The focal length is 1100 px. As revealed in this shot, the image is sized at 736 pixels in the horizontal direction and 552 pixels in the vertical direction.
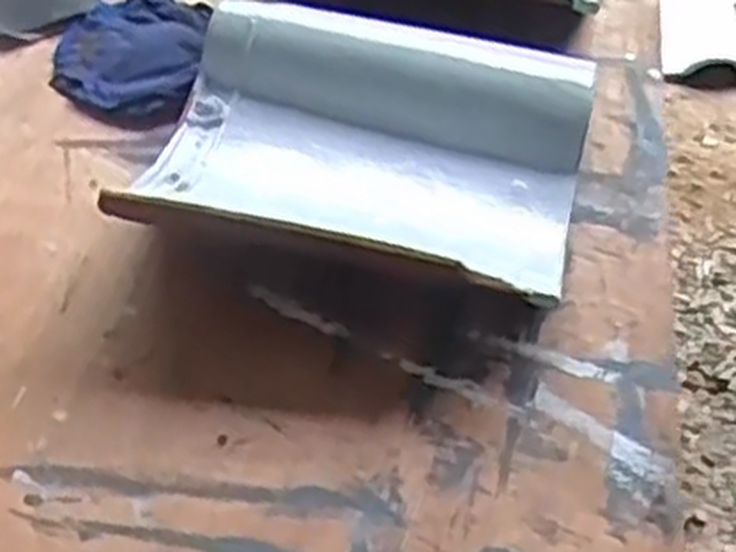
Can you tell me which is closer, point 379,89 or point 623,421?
point 623,421

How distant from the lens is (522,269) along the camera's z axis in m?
0.740

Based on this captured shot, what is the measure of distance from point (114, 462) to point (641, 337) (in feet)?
1.221

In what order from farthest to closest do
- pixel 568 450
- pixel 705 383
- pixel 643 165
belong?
1. pixel 705 383
2. pixel 643 165
3. pixel 568 450

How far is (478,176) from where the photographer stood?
862 mm

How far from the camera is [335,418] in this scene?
2.382 feet

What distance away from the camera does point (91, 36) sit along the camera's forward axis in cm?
98.0

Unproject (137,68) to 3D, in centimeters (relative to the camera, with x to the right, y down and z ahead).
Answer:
(-19.9, -17.9, 94.8)

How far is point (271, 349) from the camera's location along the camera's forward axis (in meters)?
0.762

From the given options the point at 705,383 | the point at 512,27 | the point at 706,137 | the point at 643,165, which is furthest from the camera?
the point at 706,137

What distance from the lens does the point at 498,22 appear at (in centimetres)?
100.1

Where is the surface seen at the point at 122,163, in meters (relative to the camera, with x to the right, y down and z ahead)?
(-0.196, -0.090, 0.879)

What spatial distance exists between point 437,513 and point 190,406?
17.9 cm

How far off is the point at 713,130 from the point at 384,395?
1580 millimetres

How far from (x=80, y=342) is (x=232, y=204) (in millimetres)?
145

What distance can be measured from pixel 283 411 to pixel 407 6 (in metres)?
0.456

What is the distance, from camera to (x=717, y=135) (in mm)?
2109

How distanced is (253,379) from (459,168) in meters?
0.248

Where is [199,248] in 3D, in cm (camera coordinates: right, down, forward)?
(-11.8, -1.9, 77.1)

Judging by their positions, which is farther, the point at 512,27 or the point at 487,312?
the point at 512,27

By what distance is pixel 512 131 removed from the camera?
86.3 cm

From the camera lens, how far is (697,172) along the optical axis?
2015 mm

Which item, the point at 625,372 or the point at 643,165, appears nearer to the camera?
the point at 625,372
